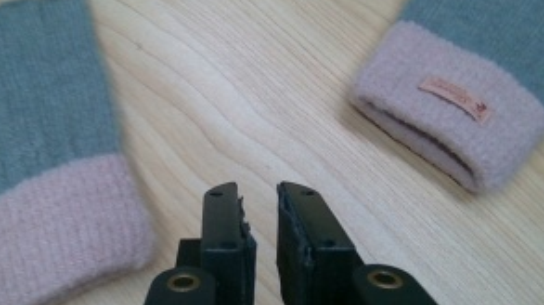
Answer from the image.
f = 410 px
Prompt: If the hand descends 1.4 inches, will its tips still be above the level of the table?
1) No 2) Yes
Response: 2)

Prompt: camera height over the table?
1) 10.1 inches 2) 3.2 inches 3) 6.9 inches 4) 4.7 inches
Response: 3)

